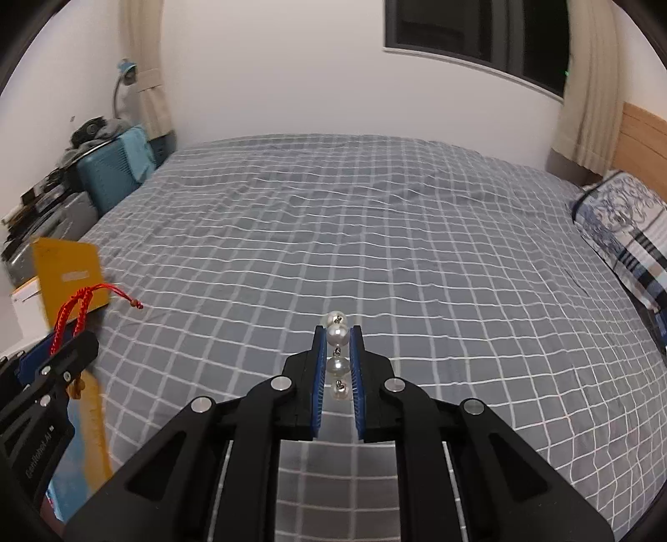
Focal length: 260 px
Operator: quick q: the point at (x=467, y=308) under 80 cm from the cam? Yes or no?
Robot: Yes
Operator: how far the point at (x=352, y=337) from the point at (x=427, y=115)
In centimetres, please.
Robot: 99.1 cm
Operator: Judging from the image, how far is the point at (x=333, y=440) from the point at (x=253, y=59) in centimetres?
Robot: 116.4 cm
Operator: depth from camera for the point at (x=333, y=440)
In centimetres, please.
Robot: 22.2 cm
Operator: distance from camera to the point at (x=253, y=59) in centimetres?
Robot: 70.8 cm
Operator: the point at (x=452, y=392) further than 10 cm from cam
Yes or no?
Robot: Yes
Operator: What's the additional depth of the point at (x=522, y=244) compared with the point at (x=352, y=337) in centimetres?
Robot: 40.7 cm
